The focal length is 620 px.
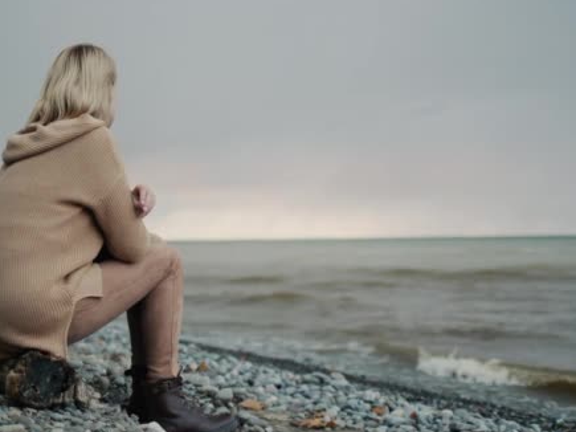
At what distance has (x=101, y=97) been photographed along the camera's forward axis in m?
2.77

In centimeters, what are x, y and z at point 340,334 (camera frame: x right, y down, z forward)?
(87, 195, 1021)

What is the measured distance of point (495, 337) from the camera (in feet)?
32.1

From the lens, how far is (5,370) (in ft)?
9.24

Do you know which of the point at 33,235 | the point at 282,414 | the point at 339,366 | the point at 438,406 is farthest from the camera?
the point at 339,366

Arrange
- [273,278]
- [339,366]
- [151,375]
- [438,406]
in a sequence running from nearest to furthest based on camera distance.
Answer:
[151,375] → [438,406] → [339,366] → [273,278]

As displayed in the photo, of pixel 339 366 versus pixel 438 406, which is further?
pixel 339 366

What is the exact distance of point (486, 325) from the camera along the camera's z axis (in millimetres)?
10993

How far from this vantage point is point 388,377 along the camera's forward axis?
23.2ft

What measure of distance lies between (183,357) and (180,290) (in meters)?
3.47

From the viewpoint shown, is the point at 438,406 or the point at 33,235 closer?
the point at 33,235

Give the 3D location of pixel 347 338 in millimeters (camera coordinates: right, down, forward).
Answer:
(946, 1945, 9823)

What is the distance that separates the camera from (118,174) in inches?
104

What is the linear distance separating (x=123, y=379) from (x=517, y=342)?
698cm

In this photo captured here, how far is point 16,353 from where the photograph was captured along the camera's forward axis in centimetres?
273

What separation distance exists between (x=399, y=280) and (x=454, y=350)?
1270cm

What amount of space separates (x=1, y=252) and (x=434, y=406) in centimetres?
409

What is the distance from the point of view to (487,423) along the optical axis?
4.69 m

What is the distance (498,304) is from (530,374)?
23.6 ft

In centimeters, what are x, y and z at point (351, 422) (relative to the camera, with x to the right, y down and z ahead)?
(44, 143, 428)

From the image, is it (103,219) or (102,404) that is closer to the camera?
(103,219)

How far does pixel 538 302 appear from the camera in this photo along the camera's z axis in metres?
14.4

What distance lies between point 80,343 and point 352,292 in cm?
1177
